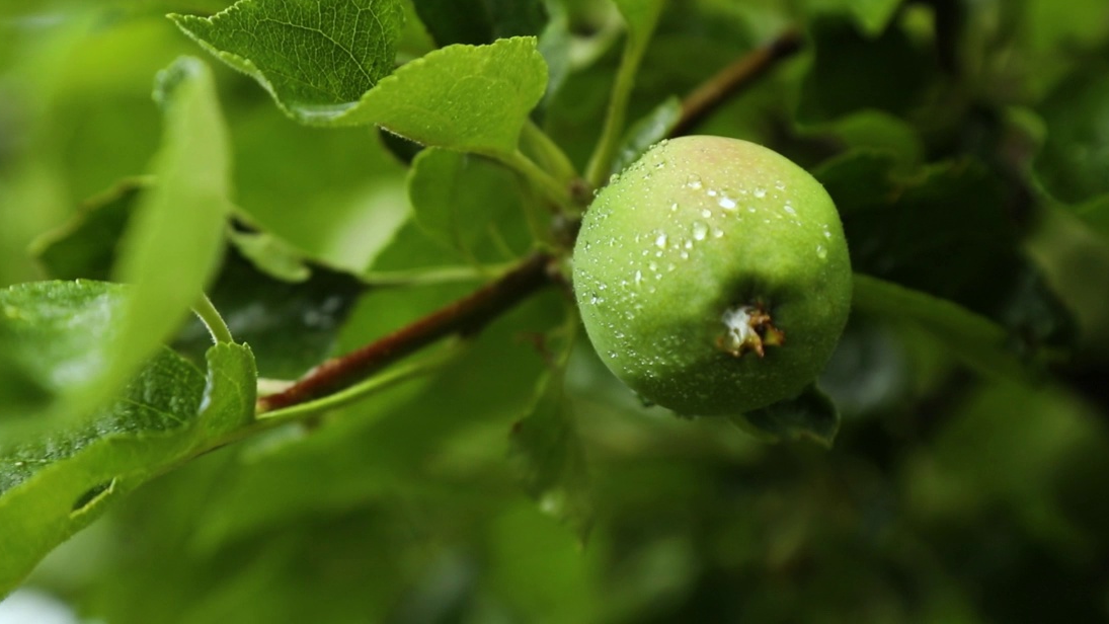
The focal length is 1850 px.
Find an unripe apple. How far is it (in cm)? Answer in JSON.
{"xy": [714, 277], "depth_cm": 24.7}
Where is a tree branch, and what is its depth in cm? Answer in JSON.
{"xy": [517, 276], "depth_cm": 30.7}
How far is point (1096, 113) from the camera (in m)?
0.35
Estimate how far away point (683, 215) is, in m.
0.25
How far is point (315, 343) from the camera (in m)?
0.32
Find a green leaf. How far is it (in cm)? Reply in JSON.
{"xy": [363, 57], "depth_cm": 26.1}
